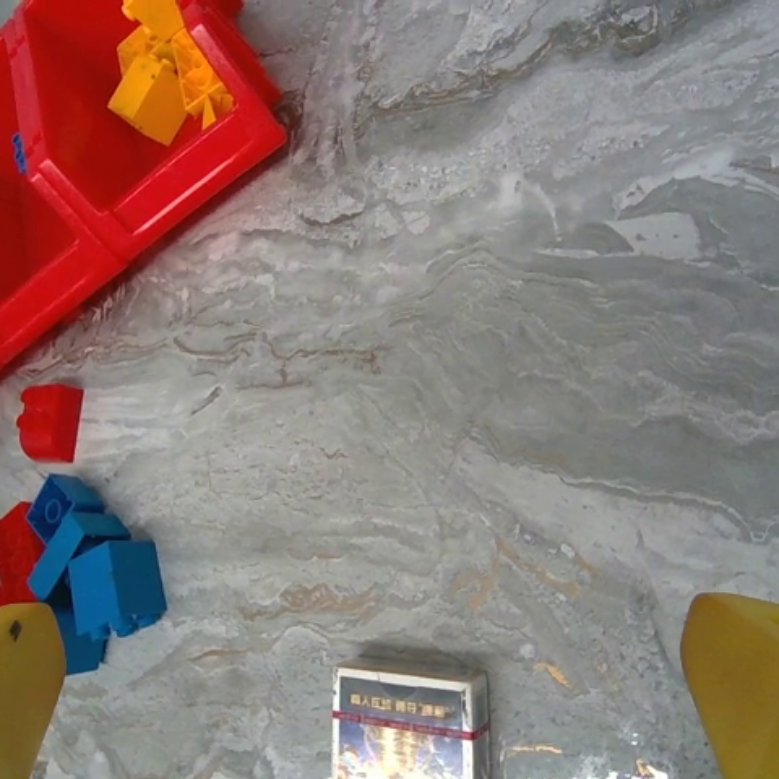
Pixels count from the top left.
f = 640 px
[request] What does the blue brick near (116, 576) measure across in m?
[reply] 0.044 metres.
